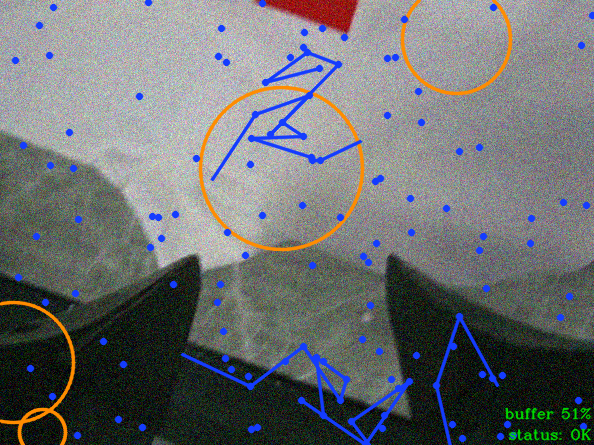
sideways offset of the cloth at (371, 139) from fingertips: Right 39mm.
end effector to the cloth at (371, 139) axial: 72mm.
